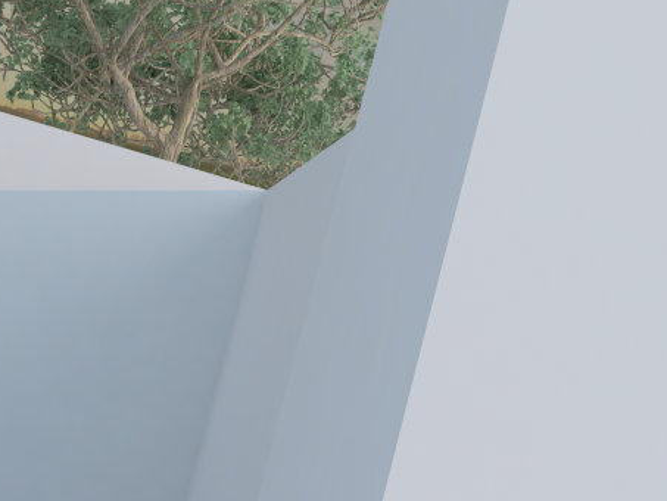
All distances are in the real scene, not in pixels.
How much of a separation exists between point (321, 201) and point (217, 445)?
1318 millimetres

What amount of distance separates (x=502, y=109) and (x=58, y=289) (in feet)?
13.4

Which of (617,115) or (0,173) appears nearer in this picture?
(617,115)

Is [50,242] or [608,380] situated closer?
[608,380]

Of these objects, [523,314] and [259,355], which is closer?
[523,314]

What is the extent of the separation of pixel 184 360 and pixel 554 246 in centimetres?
403

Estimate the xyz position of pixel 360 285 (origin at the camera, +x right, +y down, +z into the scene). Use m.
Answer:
(0.05, 0.07, 2.69)

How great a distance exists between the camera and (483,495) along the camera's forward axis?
2174mm

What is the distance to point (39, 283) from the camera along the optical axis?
596 cm

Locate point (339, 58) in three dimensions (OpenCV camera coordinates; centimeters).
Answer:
(5, -206, 1413)

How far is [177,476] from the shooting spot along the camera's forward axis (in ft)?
19.8

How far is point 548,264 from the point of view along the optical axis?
7.34 ft

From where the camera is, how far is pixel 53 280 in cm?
598

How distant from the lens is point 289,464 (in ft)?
9.32

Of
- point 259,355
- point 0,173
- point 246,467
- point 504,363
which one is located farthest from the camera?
point 0,173

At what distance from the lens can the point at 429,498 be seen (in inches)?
84.7

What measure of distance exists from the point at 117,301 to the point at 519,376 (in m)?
4.05

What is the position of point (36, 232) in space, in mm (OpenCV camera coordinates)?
(-1389, -87, 5977)

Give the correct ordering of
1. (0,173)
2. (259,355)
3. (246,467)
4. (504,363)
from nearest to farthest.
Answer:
(504,363)
(246,467)
(259,355)
(0,173)

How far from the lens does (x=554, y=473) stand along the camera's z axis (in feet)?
7.24

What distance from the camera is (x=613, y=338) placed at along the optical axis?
2.25 meters

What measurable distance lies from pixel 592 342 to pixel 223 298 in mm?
4038

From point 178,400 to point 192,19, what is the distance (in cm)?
406
